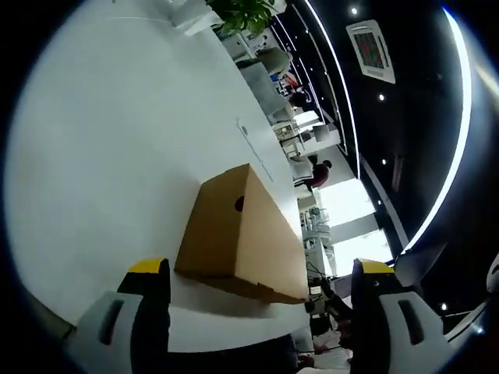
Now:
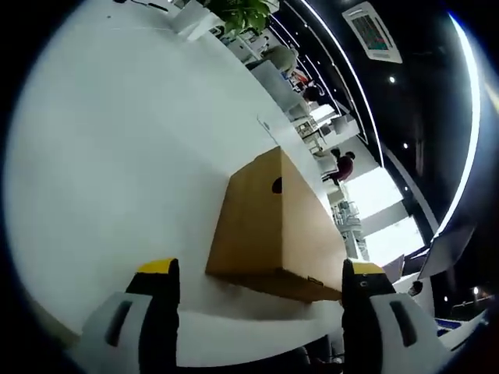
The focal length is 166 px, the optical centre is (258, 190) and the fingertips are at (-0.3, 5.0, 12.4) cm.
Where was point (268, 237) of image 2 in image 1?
[226, 247]
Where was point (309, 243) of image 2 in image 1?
[263, 254]
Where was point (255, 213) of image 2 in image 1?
[218, 225]
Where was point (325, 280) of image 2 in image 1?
[276, 286]
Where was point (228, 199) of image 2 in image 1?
[197, 205]
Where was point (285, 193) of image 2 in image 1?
[245, 211]
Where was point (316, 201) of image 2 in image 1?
[277, 216]
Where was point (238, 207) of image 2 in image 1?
[205, 216]
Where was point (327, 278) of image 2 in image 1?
[278, 284]
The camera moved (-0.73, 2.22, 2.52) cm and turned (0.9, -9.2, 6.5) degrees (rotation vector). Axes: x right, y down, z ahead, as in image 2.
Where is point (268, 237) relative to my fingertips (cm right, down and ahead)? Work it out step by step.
In image 1: (226, 247)
Lens distortion: too large to triangulate
Depth by eye ≈ 12.9 cm
Right of the camera = (x - centre x) × depth / focal length = (268 - 258) × 12.9 / 166 = 0.8 cm
Down from the camera = (y - centre y) × depth / focal length = (237 - 190) × 12.9 / 166 = 3.7 cm
From the fingertips = (right, down, depth) - fingertips = (0.8, 3.7, 12.9) - (-0.3, 5.0, 12.4) = (1.1, -1.3, 0.5) cm
Between the fingers? maybe
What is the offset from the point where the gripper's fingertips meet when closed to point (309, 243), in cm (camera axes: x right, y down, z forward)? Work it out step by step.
In image 1: (263, 254)
Lens distortion: small
With the camera's turn undone = (263, 254) rotated by (-0.9, 9.2, -6.5) degrees = (298, 256)
Shift in y = 256 - 243 = 13 px
Pixels from centre = 256 - 190 = 66 px
Depth = (focal length × move down - pixels from centre × move ahead) / shift = (166 × 2.22 - 66 × 2.52) / 13 = (368.52 - 166.32) / 13 = 202.2 / 13 = 15.6 cm
Right of the camera ≈ 5.1 cm
Down from the camera ≈ 5.3 cm
From the fingertips = (right, down, depth) - fingertips = (5.1, 5.3, 15.6) - (-0.3, 5.0, 12.4) = (5.4, 0.3, 3.2) cm
Between the fingers? no
